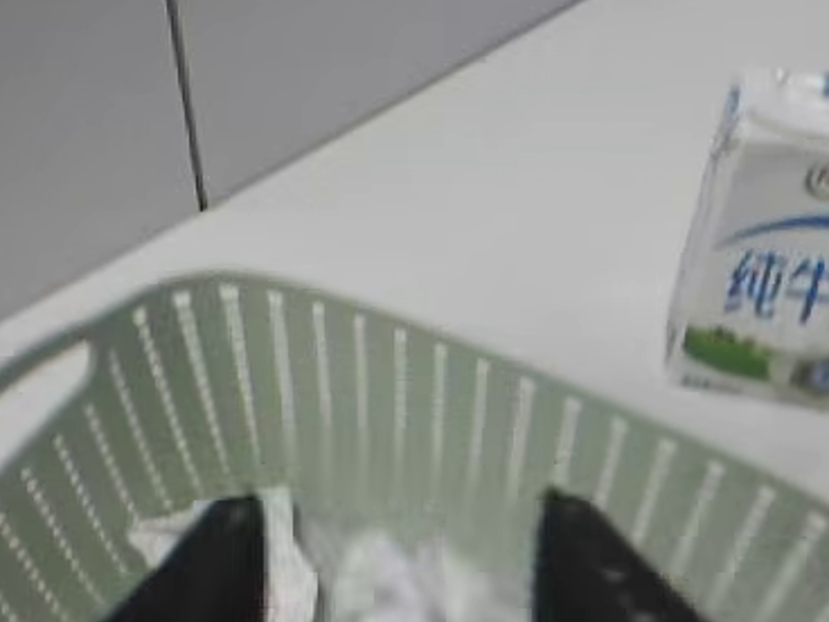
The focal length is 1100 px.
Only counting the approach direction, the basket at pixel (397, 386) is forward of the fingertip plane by 155 mm.
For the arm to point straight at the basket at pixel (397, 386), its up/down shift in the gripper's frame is 50 mm down.
